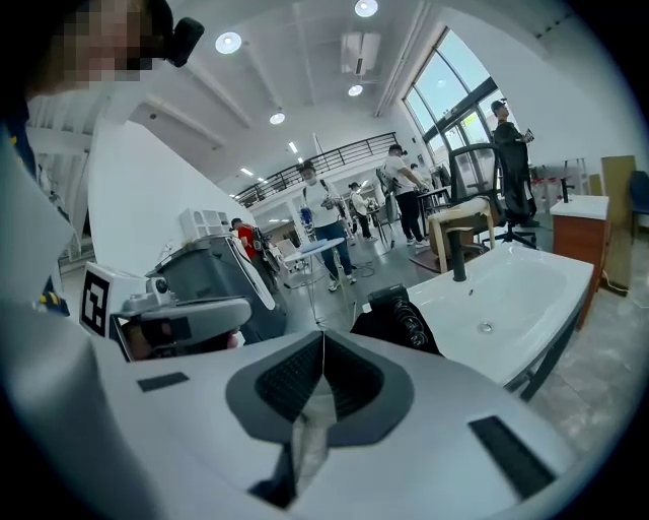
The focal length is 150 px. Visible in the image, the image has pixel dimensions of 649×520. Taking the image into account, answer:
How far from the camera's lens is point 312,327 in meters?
1.355

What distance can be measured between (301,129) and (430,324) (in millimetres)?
6574

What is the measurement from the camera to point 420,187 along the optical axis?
191.8 cm

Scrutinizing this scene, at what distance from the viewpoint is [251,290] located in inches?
47.28

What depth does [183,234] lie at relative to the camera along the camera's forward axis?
1.961m

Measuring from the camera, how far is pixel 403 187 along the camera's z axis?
78.86 inches

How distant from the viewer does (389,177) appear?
2.023 meters

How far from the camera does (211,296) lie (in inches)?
34.84

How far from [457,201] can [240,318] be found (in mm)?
1253

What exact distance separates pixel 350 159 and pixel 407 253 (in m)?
4.873

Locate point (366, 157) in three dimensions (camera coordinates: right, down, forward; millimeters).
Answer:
(1671, -3802, 5217)

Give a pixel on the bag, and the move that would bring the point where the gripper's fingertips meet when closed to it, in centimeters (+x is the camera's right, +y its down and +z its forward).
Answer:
(398, 322), offset (19.3, 11.5, 23.5)

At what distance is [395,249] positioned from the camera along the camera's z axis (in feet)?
8.464

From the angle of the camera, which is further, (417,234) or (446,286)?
(417,234)

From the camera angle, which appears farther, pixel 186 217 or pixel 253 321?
pixel 186 217

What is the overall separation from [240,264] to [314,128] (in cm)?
599.4

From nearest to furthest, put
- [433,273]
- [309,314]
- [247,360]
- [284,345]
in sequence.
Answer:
[247,360] → [284,345] → [433,273] → [309,314]

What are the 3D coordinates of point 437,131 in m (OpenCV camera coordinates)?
(3.469, -3.777, 3.187)
